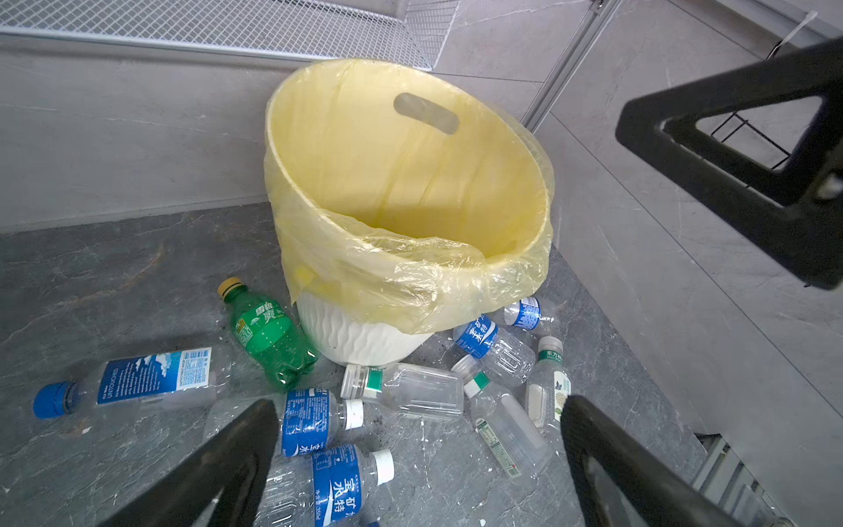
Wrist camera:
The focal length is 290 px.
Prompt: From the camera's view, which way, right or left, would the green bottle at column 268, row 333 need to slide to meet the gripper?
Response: right

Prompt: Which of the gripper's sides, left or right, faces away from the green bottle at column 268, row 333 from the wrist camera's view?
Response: right

